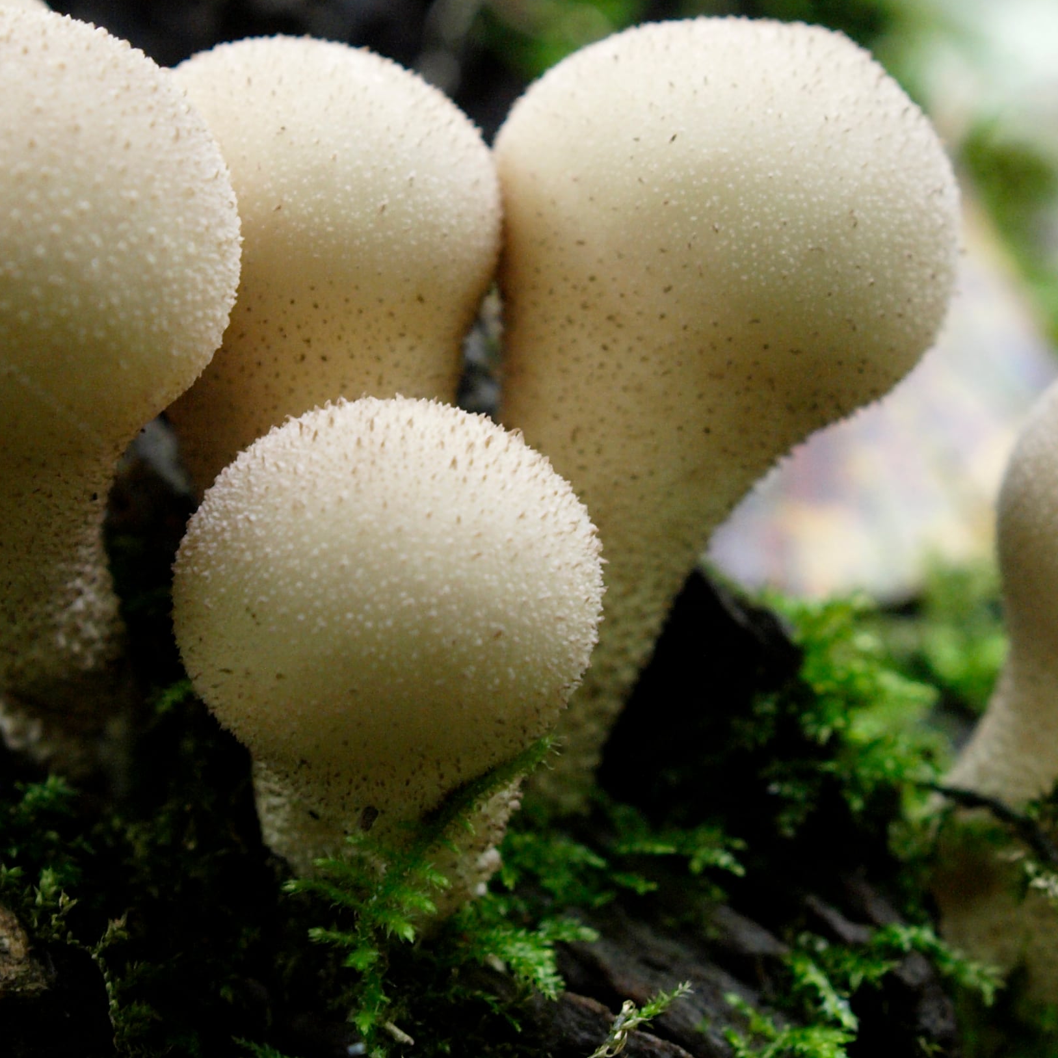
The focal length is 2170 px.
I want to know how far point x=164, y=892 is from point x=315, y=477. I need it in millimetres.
Somewhere around 27 mm.
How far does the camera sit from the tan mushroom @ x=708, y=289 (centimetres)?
I'd say 11.6 cm.
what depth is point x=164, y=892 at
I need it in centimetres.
It's roughly 11.6 cm from the lens.
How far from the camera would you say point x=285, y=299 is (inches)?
4.5 in from the camera.
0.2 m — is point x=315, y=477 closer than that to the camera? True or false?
True
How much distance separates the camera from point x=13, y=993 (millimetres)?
Approximately 106 mm.
